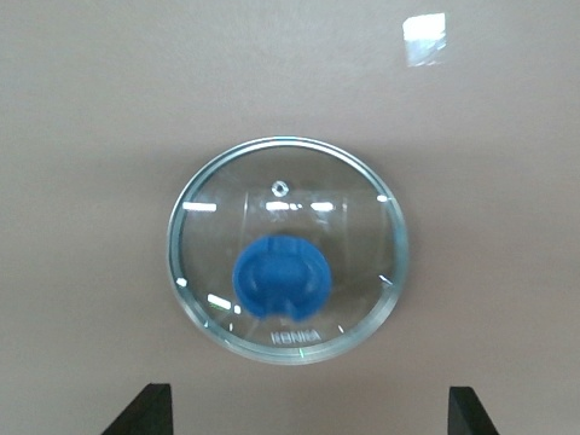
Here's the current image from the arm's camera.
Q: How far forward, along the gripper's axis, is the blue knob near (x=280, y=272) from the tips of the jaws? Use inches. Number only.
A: 5.0
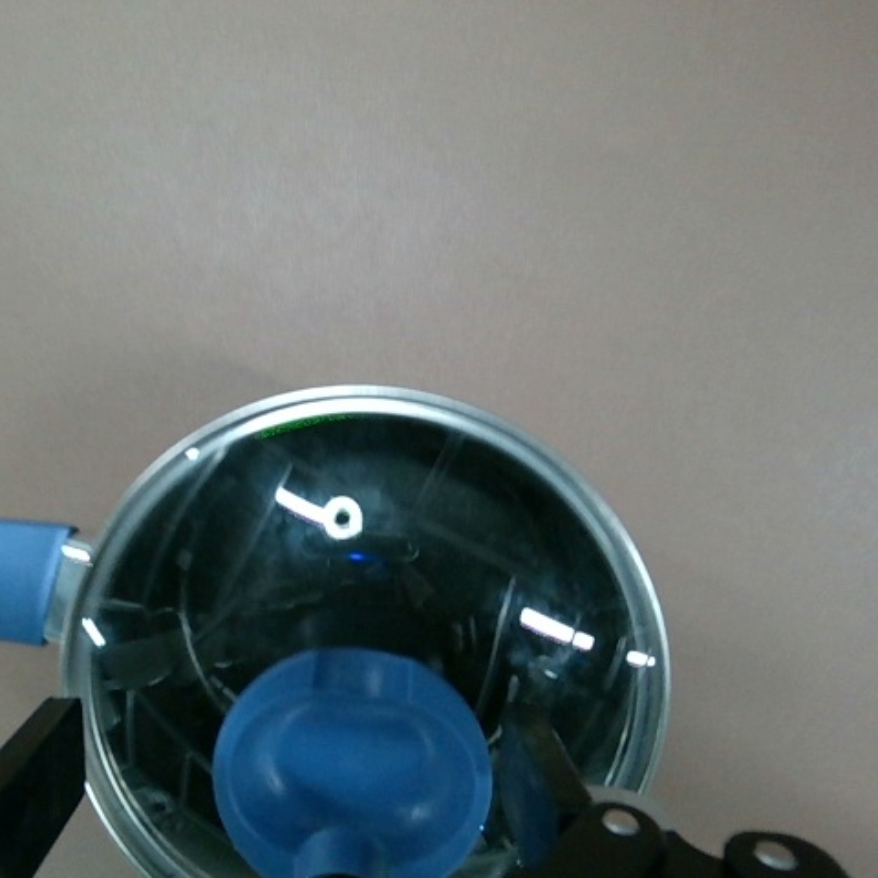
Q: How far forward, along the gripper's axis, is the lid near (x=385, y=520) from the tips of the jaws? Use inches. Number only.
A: 1.5
